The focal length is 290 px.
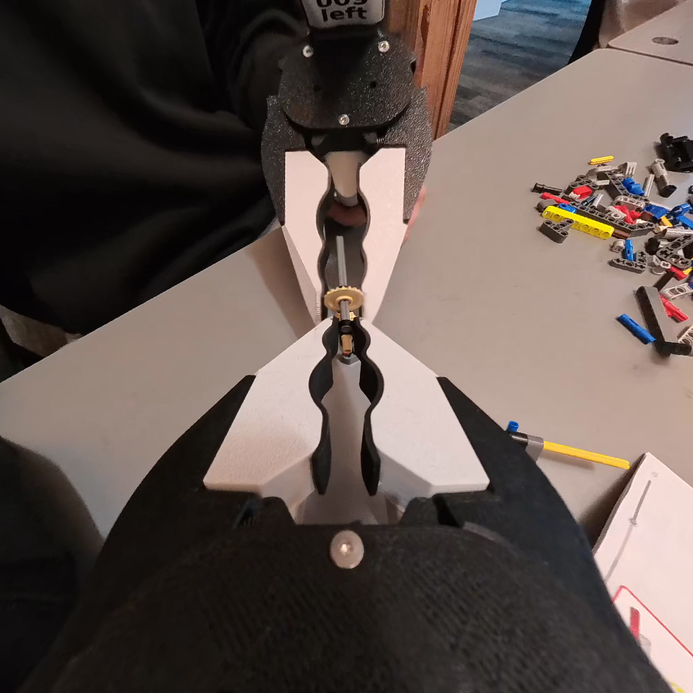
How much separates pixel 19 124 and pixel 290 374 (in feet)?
0.82

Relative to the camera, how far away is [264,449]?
71mm

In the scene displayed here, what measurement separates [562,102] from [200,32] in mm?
423

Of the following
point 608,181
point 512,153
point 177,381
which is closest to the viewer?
point 177,381

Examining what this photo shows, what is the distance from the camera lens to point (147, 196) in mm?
241

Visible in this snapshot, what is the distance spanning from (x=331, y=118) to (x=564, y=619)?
20.2 centimetres

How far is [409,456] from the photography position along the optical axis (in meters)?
0.07

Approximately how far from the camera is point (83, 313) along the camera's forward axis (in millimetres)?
256

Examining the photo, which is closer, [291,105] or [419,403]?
[419,403]

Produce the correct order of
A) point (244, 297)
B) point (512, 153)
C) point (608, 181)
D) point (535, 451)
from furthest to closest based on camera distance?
1. point (512, 153)
2. point (608, 181)
3. point (244, 297)
4. point (535, 451)

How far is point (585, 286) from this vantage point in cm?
22.3

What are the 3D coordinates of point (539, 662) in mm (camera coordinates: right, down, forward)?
(26, 42, 39)

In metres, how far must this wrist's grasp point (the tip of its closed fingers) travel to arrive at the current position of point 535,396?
0.13

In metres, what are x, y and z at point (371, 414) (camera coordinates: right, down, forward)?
(0.007, 0.019, 0.081)

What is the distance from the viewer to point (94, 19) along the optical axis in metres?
0.18

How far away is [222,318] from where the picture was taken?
222mm

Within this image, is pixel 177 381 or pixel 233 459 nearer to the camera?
pixel 233 459

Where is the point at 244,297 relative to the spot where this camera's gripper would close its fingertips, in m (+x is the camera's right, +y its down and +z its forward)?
(-0.081, -0.025, 0.079)

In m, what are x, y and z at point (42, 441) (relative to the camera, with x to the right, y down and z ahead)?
(-0.187, 0.059, 0.179)

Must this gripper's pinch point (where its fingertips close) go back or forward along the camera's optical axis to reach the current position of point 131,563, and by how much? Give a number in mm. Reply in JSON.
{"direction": "back", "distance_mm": 102}

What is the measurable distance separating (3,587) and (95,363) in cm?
12.5

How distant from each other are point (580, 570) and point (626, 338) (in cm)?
21.7

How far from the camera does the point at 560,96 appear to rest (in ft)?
1.25

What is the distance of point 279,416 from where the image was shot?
0.08 m

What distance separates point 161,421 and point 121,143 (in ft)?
0.68

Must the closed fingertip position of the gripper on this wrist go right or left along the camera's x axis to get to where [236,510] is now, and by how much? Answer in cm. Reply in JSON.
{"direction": "left", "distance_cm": 2.2}

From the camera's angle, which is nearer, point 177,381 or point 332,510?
point 332,510
